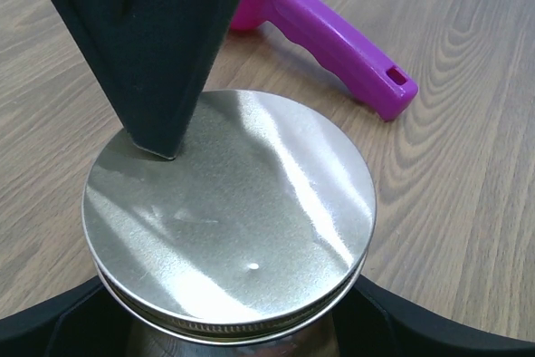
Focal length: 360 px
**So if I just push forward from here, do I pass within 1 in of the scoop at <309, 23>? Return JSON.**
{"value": false}

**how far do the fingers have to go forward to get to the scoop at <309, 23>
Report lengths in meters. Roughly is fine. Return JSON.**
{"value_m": 0.15}

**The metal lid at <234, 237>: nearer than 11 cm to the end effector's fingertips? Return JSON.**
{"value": true}

